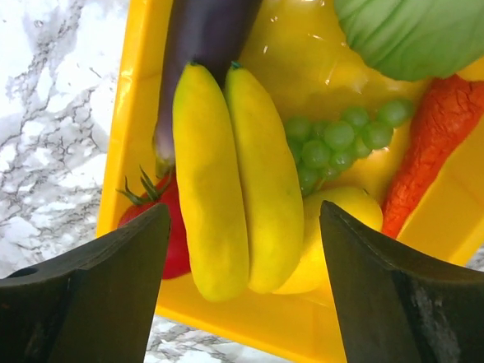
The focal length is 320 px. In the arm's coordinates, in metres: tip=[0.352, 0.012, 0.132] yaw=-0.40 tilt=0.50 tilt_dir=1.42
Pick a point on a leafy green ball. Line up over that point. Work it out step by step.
Leafy green ball: pixel (420, 17)
Where the gripper would land: (254, 179)
Offset right in the image ~ 0.075 m
Offset up in the image ~ 0.082 m
Image right, in the arm's axes = (cos(yaw), sin(yaw)) = (cos(-0.40), sin(-0.40)) = (0.921, -0.389)
Image up, in the arm's axes = (-sin(yaw), cos(yaw)) = (0.389, 0.921)
Move = offset right * image right + offset up * image up = 0.075 * (0.921, -0.389) + 0.082 * (0.389, 0.921) = (0.101, 0.046) m
Goal = tip + move = (0.352, 0.012) + (0.101, 0.046) = (0.453, 0.058) m
Distance to move = sqrt(0.101**2 + 0.046**2) = 0.111 m
Already lined up (within 0.02 m)? 0.111 >= 0.02, so no
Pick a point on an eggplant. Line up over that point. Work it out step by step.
Eggplant: pixel (206, 25)
Where the gripper would land: (254, 179)
Offset right in the image ~ -0.032 m
Offset up in the image ~ 0.080 m
Image right, in the arm's axes = (cos(yaw), sin(yaw)) = (cos(-0.40), sin(-0.40)) = (0.921, -0.389)
Image up, in the arm's axes = (-sin(yaw), cos(yaw)) = (0.389, 0.921)
Move = offset right * image right + offset up * image up = -0.032 * (0.921, -0.389) + 0.080 * (0.389, 0.921) = (0.002, 0.086) m
Goal = tip + move = (0.352, 0.012) + (0.002, 0.086) = (0.354, 0.098) m
Distance to move = sqrt(0.002**2 + 0.086**2) = 0.086 m
Already lined up (within 0.02 m)? 0.086 >= 0.02, so no
